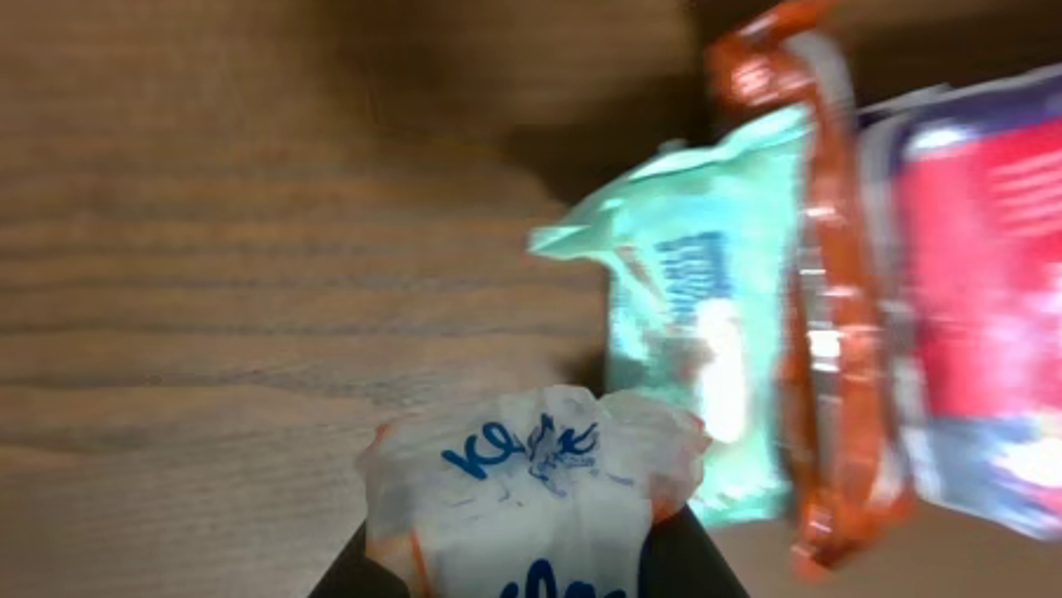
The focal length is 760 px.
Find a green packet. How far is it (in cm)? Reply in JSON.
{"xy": [690, 221], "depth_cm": 19.9}
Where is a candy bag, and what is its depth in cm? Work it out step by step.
Pixel: (523, 484)
Endpoints: (366, 527), (648, 527)
Size in the image = 648 - 366 = 282 px
Physical size: about 2.8 cm
Distance from the camera = focal length * physical size / size in the image = 760 * 2.8 / 282 = 7.5 cm
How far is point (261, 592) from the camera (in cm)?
23.1
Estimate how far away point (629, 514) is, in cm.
7.8
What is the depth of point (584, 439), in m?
0.083
